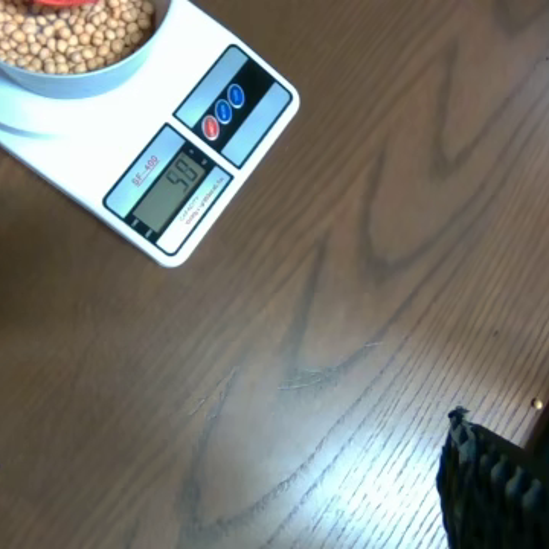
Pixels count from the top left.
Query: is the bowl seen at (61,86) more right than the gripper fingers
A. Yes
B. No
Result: B
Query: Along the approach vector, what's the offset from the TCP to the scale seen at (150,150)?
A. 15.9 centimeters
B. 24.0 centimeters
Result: B
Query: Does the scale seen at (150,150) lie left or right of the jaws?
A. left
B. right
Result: A
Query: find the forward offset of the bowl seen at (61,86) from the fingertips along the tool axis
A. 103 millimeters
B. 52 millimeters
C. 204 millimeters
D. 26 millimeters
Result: C
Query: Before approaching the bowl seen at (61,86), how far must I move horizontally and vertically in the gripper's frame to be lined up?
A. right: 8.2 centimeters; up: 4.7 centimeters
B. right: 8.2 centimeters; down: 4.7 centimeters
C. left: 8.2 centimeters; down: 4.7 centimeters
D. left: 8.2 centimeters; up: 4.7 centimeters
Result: D
